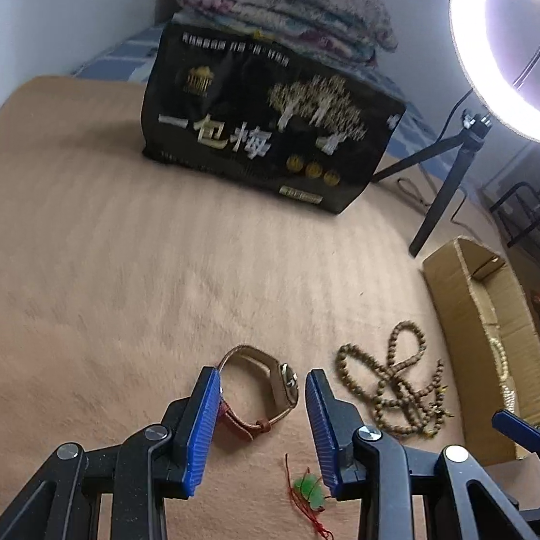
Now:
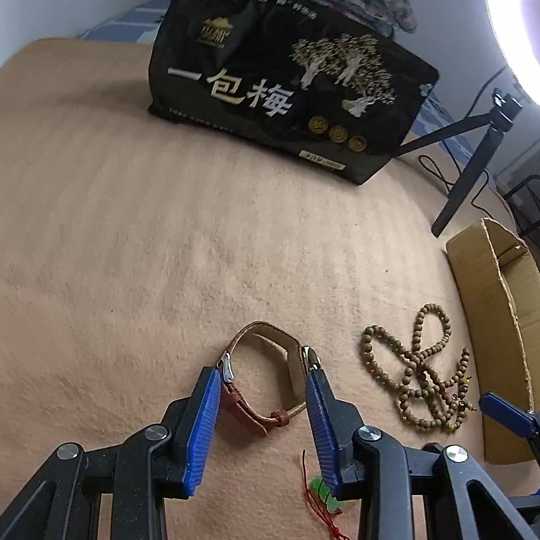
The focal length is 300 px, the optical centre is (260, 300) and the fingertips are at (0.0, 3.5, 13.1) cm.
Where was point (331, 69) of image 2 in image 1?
[305, 111]
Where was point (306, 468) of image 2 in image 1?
[289, 470]
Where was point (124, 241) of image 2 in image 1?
[127, 278]
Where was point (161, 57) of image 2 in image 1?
[152, 106]
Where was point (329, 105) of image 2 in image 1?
[304, 145]
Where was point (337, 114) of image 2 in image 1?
[312, 152]
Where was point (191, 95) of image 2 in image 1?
[180, 141]
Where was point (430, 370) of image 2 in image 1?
[404, 381]
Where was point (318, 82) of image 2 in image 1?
[294, 124]
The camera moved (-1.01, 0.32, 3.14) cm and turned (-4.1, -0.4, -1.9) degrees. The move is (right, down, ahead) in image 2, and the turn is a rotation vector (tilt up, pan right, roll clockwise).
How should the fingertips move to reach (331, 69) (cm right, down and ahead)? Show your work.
In image 1: (305, 111)
Lens distortion: too large to triangulate
Depth by eye ≈ 18.6 cm
Right of the camera ≈ 5.8 cm
Down from the camera ≈ -18.9 cm
Offset = (right, down, depth) − fingertips = (5.8, -18.9, 18.6) − (0.0, 3.5, 13.1) = (5.8, -22.4, 5.5) cm
Would closing now pinch that exact spot? no
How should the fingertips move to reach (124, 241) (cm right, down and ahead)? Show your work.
In image 1: (127, 278)
Lens distortion: too large to triangulate
Depth by eye ≈ 17.5 cm
Right of the camera ≈ -8.7 cm
Down from the camera ≈ -3.8 cm
Offset = (right, down, depth) − fingertips = (-8.7, -3.8, 17.5) − (0.0, 3.5, 13.1) = (-8.7, -7.3, 4.4) cm
Would closing now pinch that exact spot? no
